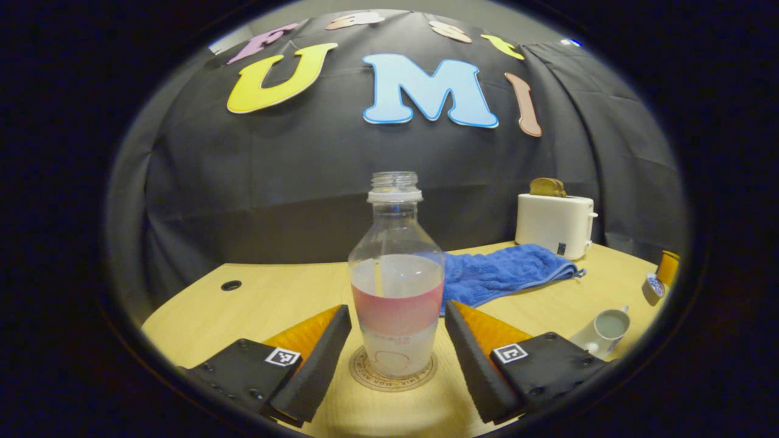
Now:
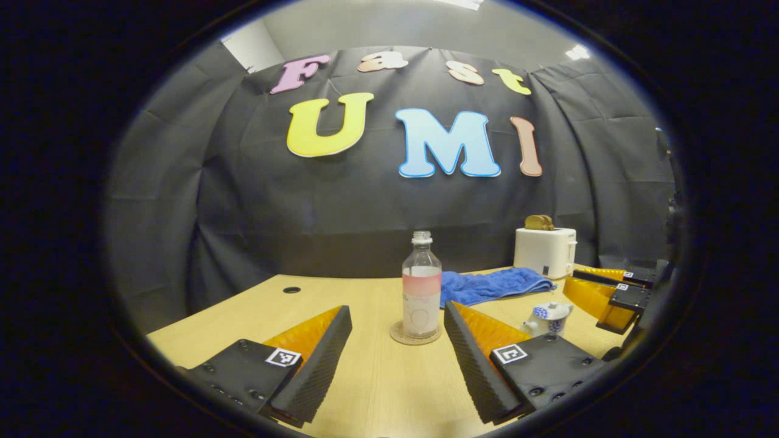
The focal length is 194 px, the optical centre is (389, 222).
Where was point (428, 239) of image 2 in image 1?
[408, 194]
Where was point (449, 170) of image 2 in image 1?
[432, 116]
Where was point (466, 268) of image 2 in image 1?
[456, 244]
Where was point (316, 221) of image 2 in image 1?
[255, 191]
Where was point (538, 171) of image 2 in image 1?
[538, 132]
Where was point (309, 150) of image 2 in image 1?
[249, 105]
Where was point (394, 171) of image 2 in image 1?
[358, 118]
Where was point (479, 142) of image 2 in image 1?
[471, 89]
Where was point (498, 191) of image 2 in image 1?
[496, 146]
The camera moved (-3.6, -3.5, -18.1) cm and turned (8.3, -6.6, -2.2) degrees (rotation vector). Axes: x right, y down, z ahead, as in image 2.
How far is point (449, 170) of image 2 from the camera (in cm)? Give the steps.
Match in image 1: (432, 116)
Lens distortion: too large to triangulate
Depth ~ 63.0 cm
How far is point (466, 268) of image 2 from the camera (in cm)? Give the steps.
Match in image 1: (456, 244)
Lens distortion: too large to triangulate
Depth ~ 65.5 cm
